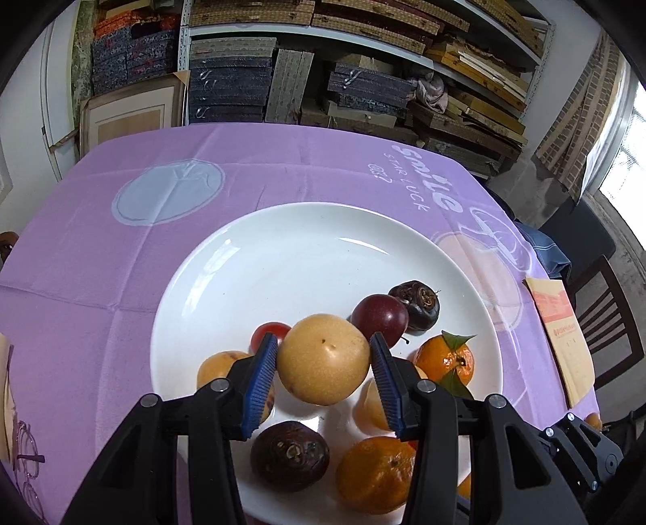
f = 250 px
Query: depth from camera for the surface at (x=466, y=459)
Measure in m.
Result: about 0.109 m
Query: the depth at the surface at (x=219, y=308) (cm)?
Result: about 16.9 cm
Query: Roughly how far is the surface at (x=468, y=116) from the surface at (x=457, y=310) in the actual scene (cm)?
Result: about 127.9 cm
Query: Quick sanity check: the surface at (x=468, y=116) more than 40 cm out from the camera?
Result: yes
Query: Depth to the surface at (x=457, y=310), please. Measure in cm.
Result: about 20.2 cm
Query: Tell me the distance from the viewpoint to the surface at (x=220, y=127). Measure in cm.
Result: about 41.3 cm
